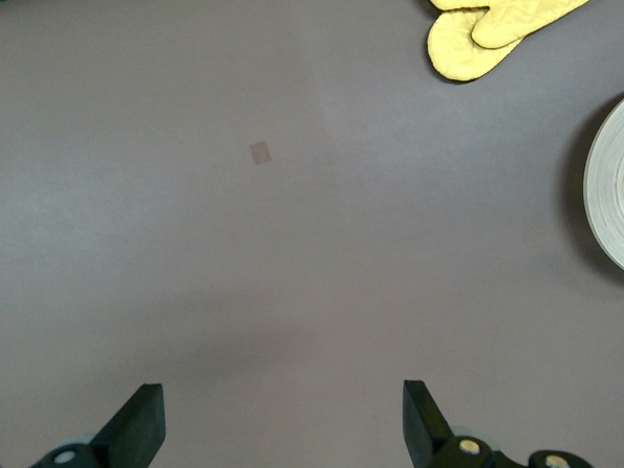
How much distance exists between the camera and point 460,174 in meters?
0.572

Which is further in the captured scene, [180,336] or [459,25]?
[180,336]

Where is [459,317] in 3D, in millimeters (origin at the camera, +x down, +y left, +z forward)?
(122, -216, 589)

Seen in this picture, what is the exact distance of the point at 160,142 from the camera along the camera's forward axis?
0.574m

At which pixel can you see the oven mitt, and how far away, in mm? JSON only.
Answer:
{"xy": [495, 19], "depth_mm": 529}

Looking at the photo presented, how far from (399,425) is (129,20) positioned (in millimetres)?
704

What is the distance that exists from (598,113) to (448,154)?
21.7 cm

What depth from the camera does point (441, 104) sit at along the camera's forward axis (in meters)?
0.565

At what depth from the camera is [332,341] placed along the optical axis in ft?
1.948

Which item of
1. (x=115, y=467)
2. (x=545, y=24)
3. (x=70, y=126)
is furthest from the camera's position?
(x=70, y=126)

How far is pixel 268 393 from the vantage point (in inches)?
23.69

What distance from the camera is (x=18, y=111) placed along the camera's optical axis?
573 millimetres

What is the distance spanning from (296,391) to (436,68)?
50.2cm

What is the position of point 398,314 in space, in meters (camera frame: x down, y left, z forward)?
(0.117, -0.126, 0.589)

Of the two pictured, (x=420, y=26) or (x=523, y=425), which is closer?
(x=420, y=26)

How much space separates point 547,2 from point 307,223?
43.3cm

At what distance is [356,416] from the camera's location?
60.3 cm

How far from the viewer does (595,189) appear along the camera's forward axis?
1.742ft
